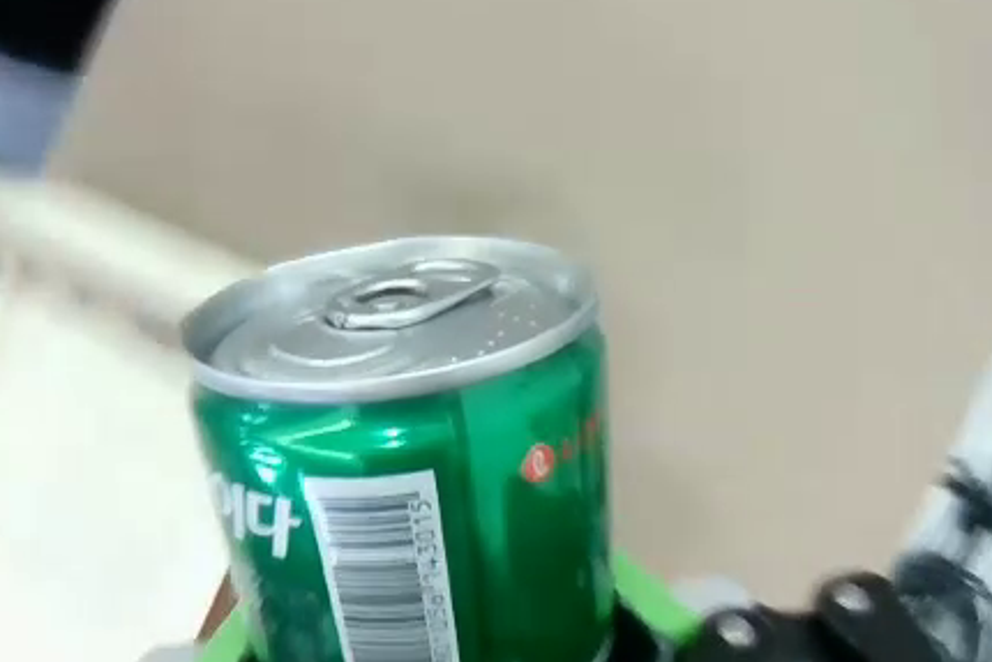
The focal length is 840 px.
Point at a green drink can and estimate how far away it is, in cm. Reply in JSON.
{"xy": [402, 411], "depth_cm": 9.1}
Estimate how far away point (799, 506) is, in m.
0.453
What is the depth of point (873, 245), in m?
0.437
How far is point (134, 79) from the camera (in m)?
0.495
